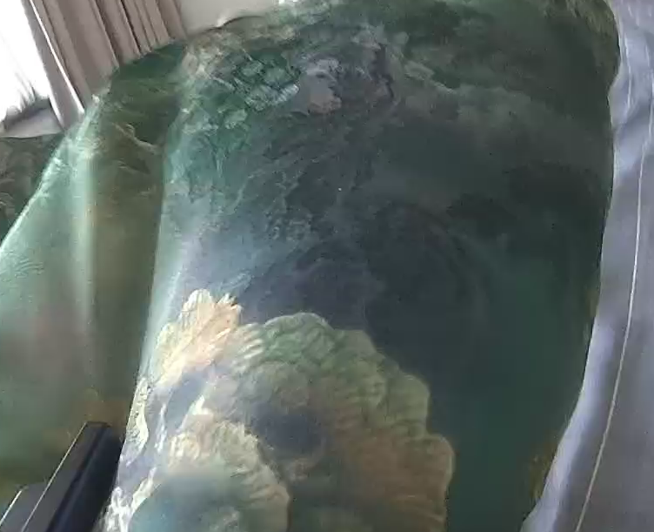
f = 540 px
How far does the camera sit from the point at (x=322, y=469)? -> ~7 centimeters
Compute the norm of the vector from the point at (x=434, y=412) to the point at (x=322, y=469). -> ~2 centimeters
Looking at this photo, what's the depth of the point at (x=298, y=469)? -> ~7 centimeters
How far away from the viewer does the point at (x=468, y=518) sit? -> ~7 centimeters
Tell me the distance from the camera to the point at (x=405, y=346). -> ~8 centimeters
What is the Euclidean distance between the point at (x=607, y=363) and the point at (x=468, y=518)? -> ~28 centimeters
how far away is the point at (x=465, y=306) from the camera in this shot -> ~8 centimeters
